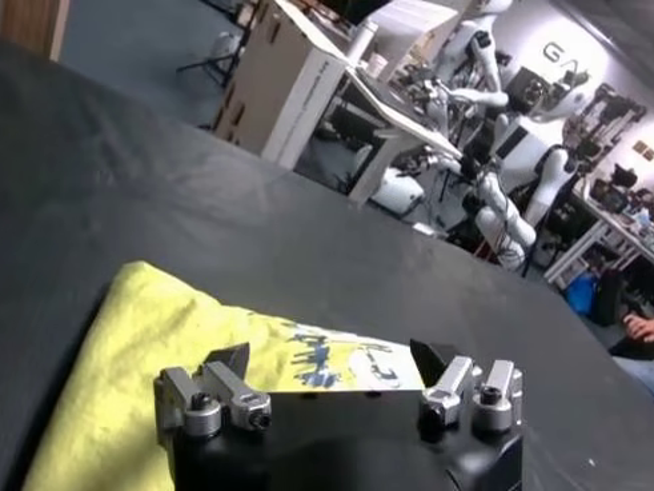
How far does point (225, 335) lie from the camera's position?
283 mm

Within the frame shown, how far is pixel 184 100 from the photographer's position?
2799mm

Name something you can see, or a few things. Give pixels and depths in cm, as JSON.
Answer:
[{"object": "shirt", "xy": [143, 367], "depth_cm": 24.5}]

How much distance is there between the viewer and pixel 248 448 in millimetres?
138

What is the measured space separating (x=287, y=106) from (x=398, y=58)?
144.4 cm

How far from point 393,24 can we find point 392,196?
107.8 centimetres

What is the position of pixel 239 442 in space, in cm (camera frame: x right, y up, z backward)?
(-2.9, -6.4, -14.2)

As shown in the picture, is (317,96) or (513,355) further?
(317,96)

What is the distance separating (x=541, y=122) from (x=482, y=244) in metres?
0.642

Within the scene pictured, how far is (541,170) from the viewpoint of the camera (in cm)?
197.2

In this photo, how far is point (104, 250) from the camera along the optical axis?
330mm

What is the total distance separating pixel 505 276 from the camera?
31.23 inches

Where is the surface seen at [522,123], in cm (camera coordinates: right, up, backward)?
(92.3, 57.5, -208.2)

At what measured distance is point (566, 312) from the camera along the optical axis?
833 mm

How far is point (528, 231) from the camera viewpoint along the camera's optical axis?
1.944 meters

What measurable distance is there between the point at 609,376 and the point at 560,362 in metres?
0.137

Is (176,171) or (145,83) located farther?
(145,83)

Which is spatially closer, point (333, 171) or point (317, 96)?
point (317, 96)
